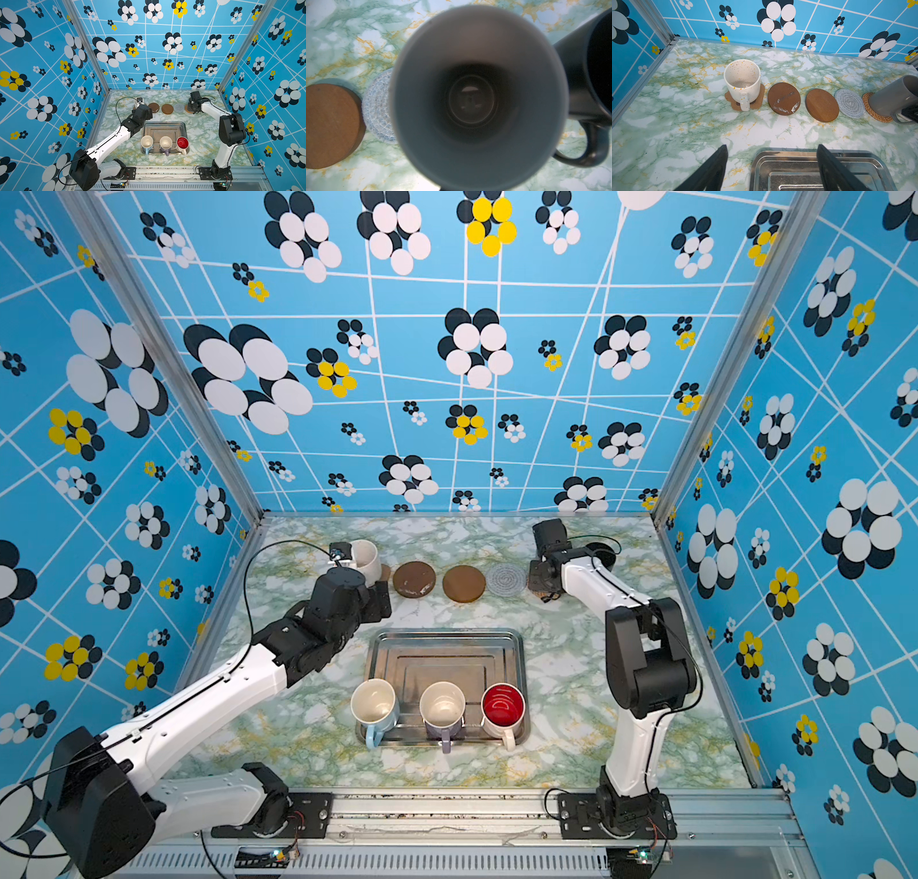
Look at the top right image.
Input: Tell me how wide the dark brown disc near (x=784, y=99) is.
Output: 11.0 cm
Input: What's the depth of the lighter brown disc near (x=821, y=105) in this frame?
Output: 34.9 cm
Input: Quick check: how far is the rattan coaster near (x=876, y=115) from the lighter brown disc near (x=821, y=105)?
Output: 19.0 cm
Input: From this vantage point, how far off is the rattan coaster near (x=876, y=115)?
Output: 36.0 cm
